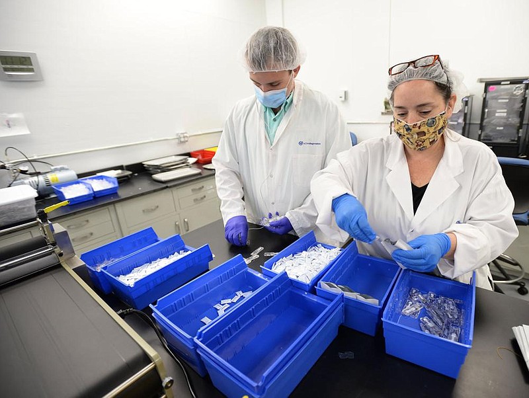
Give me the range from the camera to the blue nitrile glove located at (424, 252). 0.86 meters
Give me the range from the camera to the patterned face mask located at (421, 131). 1.00 meters
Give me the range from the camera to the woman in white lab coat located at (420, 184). 1.08 meters
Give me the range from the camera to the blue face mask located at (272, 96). 1.35 meters
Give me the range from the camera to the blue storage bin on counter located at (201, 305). 0.88 meters
